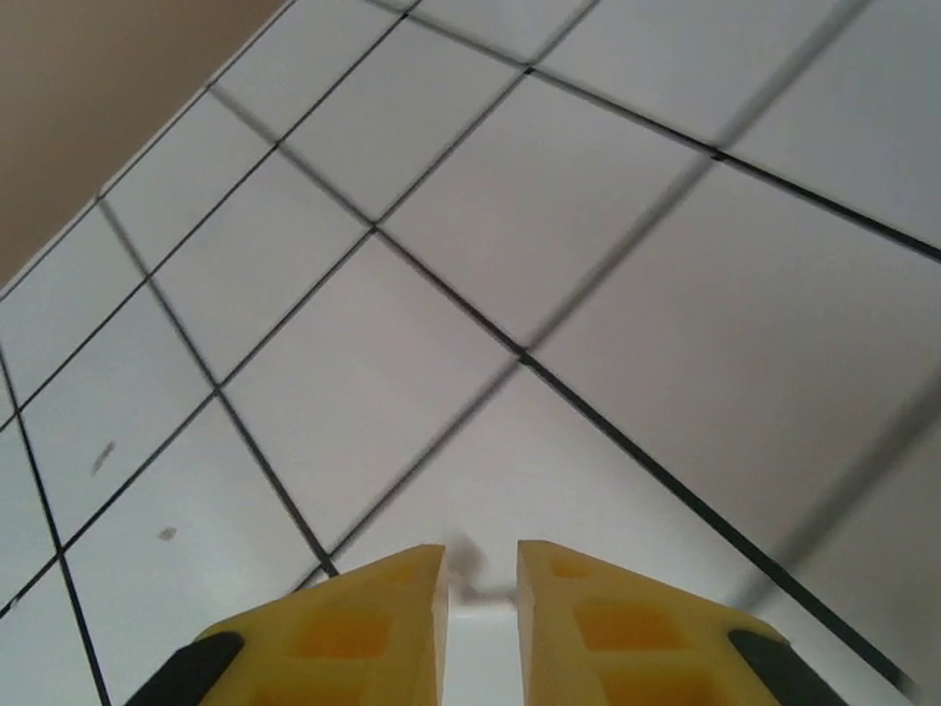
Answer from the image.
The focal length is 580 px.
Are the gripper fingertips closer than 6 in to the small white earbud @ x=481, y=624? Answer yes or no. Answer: yes
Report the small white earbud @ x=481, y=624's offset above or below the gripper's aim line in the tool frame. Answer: down 3.0 in
